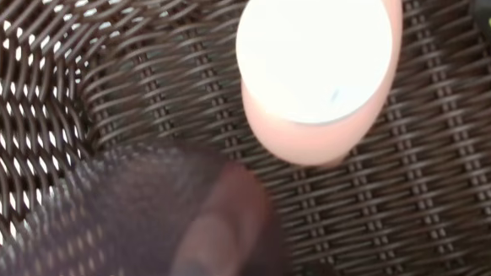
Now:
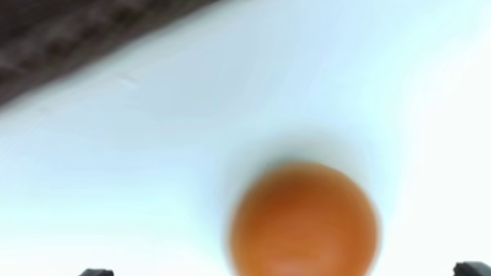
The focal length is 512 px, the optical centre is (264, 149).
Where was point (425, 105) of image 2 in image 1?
out of view
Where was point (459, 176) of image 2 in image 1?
out of view
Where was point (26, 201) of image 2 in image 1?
out of view
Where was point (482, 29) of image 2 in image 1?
out of view
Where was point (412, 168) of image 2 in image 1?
out of view
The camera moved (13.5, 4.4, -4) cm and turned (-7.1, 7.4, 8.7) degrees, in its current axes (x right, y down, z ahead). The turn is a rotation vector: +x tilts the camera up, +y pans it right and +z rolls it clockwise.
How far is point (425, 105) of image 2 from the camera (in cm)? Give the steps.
In image 1: out of view, so can't triangulate
Depth: about 23.7 cm
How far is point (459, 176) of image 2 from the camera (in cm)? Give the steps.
In image 1: out of view, so can't triangulate
Depth: about 23.8 cm
